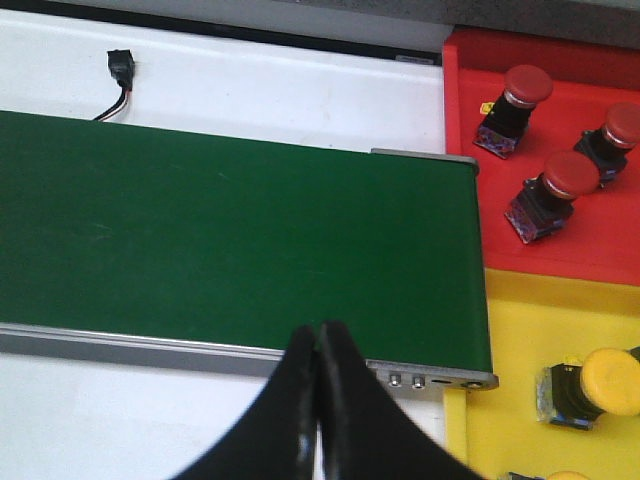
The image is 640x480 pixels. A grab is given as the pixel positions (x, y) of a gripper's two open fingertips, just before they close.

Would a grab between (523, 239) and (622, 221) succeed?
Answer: No

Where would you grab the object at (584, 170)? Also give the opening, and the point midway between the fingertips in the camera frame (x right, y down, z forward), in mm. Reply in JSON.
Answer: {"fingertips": [[519, 170], [588, 218]], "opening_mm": 59, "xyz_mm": [176, -26, 370]}

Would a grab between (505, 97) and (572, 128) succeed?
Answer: No

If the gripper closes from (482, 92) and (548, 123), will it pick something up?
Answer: Yes

